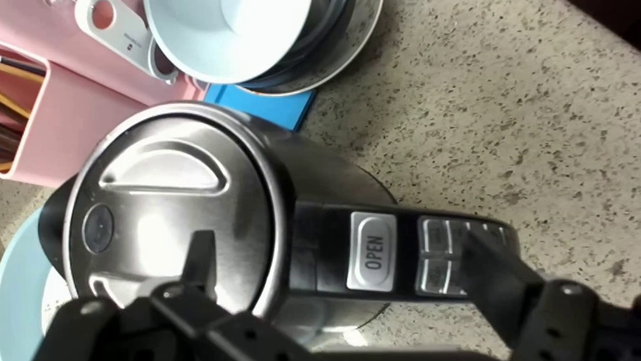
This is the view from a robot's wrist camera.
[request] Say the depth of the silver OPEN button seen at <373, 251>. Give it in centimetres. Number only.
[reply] 16.9
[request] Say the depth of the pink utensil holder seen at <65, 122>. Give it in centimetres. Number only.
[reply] 37.0
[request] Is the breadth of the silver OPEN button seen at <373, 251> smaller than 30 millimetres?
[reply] yes
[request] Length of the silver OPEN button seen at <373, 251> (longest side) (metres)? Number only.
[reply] 0.029
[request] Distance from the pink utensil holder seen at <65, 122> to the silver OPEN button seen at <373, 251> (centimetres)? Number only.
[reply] 29.3
